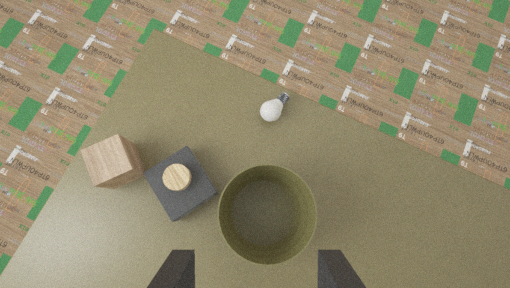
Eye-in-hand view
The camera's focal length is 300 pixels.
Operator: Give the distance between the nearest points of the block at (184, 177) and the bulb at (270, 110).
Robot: 10.1 cm.
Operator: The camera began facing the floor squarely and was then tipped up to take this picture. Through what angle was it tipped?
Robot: 12 degrees.
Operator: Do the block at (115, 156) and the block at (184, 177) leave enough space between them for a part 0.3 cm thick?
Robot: Yes.
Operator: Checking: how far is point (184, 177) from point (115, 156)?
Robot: 8.0 cm.
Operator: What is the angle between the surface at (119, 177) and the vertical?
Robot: 1 degree.
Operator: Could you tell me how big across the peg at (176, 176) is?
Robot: 3.1 cm.
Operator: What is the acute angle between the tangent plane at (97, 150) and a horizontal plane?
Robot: 0 degrees.
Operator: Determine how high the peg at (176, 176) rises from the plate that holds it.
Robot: 1.2 cm.
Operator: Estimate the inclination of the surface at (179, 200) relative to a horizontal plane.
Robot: 0 degrees.
